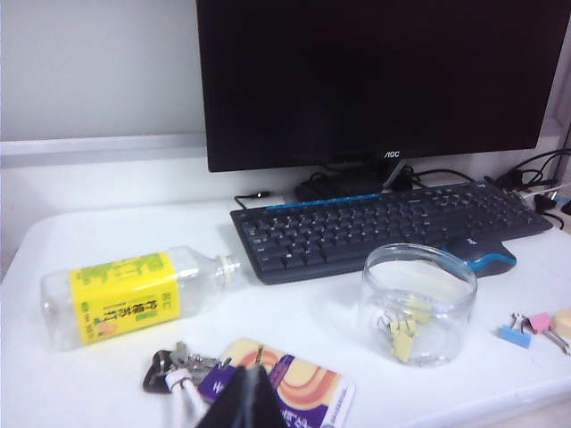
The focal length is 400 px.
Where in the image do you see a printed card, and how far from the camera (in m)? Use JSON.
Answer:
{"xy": [286, 389], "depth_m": 0.317}

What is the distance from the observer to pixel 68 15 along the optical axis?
1.665 feet

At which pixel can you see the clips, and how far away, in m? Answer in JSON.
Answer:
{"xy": [403, 332], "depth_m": 0.348}

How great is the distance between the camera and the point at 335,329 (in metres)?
0.390

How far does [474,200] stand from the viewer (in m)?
0.620

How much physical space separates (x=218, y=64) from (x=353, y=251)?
0.277 metres

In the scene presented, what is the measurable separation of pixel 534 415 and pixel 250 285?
0.973ft

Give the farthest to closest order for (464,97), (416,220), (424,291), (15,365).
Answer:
(464,97), (416,220), (424,291), (15,365)

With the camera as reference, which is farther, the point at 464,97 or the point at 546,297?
the point at 464,97

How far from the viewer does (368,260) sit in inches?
15.06

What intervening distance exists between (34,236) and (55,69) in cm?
21.8

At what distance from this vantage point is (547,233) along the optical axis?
1.938 feet

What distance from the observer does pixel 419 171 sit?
2.496ft

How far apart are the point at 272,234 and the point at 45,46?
0.374 metres

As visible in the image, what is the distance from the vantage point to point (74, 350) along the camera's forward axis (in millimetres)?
350

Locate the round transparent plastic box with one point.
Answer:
[417,304]

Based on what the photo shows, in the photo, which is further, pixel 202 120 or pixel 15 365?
pixel 202 120

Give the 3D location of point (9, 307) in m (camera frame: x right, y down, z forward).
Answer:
(-0.277, 0.090, 0.397)

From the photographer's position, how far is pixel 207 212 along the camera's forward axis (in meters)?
0.611

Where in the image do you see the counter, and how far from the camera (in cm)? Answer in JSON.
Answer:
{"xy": [302, 335], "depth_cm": 38.1}

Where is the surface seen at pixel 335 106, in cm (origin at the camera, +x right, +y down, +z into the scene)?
(5.8, -14.9, 55.4)
